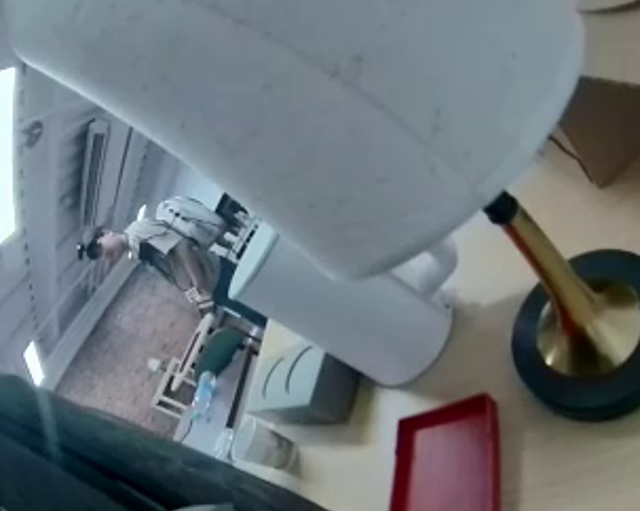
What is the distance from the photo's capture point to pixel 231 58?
7.9 centimetres

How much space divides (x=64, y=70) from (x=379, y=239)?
0.125m

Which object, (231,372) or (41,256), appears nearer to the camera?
(231,372)

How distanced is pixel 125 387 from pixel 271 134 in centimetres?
457.2

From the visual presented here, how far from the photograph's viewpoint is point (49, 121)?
2101 mm

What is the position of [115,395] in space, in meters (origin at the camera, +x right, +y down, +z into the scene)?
(-2.695, 1.768, 3.336)

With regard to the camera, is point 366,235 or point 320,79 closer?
point 320,79

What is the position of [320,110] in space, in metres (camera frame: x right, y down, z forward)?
(0.001, -0.037, 0.084)

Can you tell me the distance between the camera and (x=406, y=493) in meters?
0.247

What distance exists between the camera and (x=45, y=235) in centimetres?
266.9

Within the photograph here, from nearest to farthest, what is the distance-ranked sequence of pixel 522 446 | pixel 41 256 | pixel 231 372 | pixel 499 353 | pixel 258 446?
pixel 522 446
pixel 499 353
pixel 258 446
pixel 231 372
pixel 41 256

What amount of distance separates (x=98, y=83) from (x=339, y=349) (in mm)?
310

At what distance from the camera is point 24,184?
2.191 meters

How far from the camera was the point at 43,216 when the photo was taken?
8.398 feet

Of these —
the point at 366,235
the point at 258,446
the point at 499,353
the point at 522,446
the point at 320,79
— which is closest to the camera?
the point at 320,79

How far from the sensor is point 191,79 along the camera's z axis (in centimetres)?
8.5

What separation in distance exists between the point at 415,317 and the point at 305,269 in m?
0.126

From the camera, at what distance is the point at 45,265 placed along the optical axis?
111.22 inches

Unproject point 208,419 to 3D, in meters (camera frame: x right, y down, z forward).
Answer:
(-0.379, 0.561, 0.951)

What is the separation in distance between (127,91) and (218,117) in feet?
0.109

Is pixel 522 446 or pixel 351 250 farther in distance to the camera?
pixel 522 446

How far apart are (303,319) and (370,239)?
225 millimetres

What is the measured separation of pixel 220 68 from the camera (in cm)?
8.1
